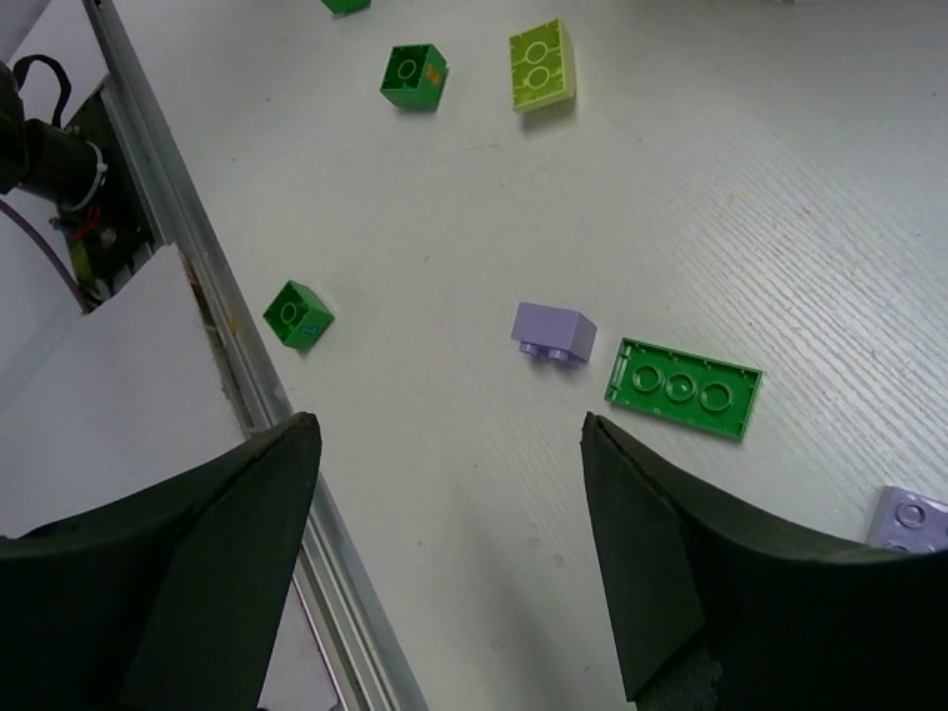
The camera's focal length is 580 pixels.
Bucketing x into two bins where bin 0 is the left half, which does the part of the plate at (x=685, y=388) fall in, column 1 or column 0? Answer: column 1
Which side of the frame, right or left, holds the plate at (x=685, y=388)? Answer: right
